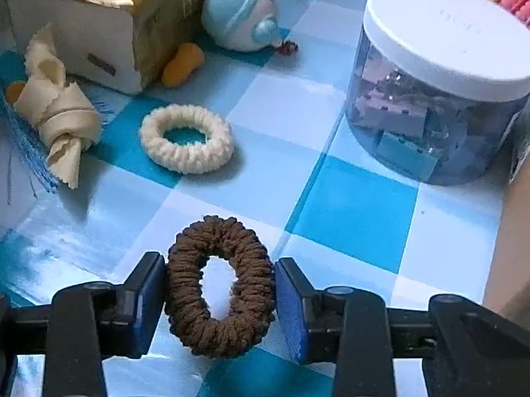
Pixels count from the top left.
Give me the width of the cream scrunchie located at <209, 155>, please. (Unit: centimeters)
4.7
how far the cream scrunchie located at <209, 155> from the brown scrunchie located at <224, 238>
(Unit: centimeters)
8.8
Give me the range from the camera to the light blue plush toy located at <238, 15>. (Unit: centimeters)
29.1
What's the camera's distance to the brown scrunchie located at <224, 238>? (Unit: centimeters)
15.3
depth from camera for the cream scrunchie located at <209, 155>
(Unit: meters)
0.237
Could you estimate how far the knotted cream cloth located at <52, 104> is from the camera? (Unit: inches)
8.5
